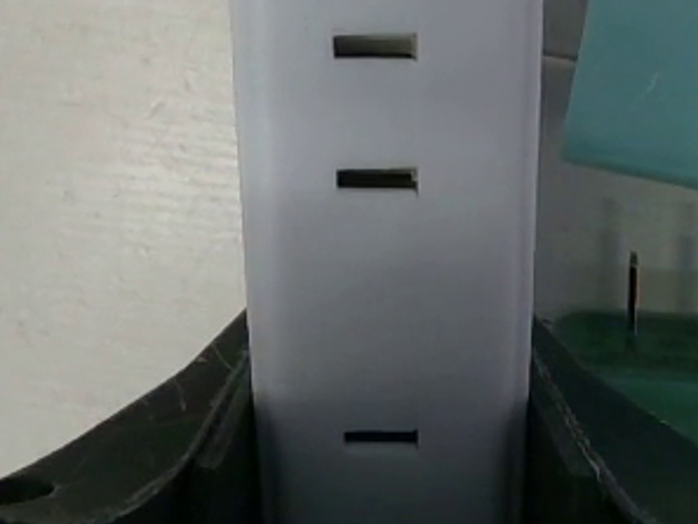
Based on this photo, what's the distance between the spot at (x=330, y=386) and the spot at (x=396, y=163)? Give it in cm.
2.5 cm
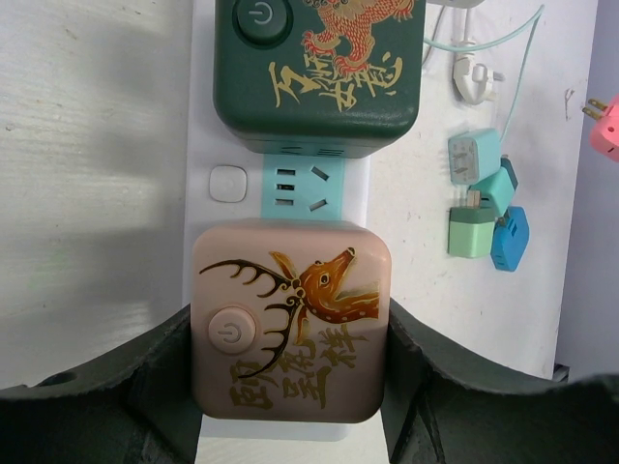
Based on this photo, what's the distance between the spot at (x=427, y=141) and the spot at (x=184, y=166)? Give it in cm.
20.6 cm
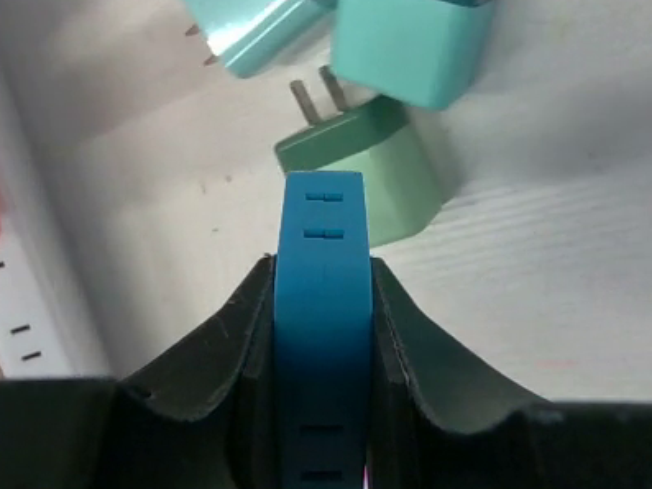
Based on this photo, what's the distance between the spot at (x=639, y=430) and the spot at (x=299, y=265)? Give it in cm.
8.7 cm
